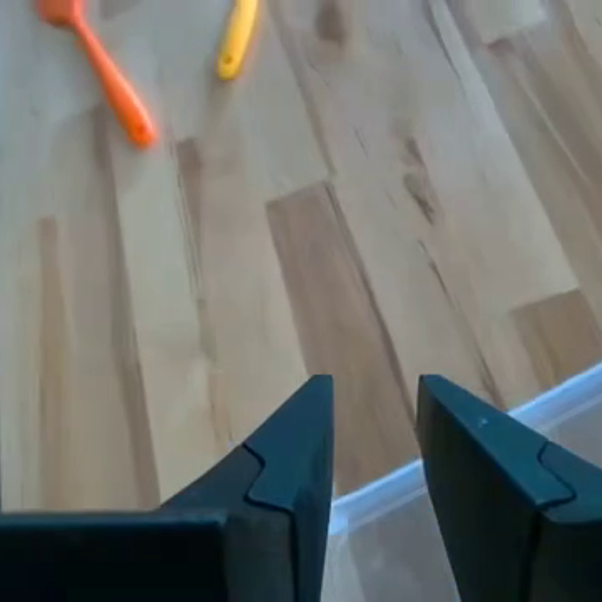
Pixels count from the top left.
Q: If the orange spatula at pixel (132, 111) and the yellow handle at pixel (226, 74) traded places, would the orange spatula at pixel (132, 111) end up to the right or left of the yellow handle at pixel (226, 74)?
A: Right
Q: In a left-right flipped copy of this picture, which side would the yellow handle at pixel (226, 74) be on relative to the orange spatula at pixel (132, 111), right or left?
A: Left
